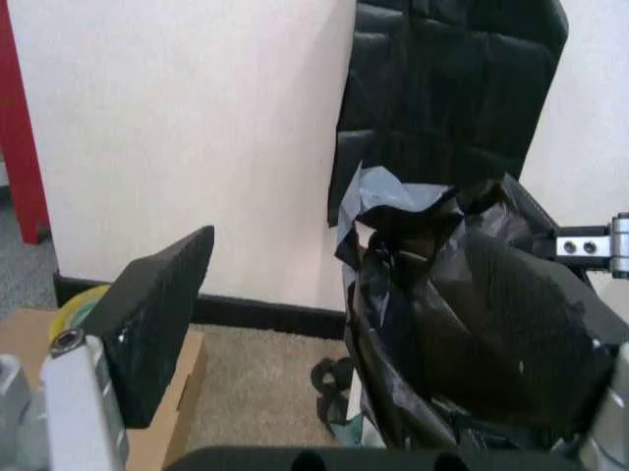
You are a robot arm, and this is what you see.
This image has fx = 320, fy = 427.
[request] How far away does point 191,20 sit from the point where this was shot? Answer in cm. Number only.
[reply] 43.9
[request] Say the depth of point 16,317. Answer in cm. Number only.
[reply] 50.6
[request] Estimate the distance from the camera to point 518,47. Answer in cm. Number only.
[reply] 42.3
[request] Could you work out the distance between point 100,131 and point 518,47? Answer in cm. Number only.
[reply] 61.0
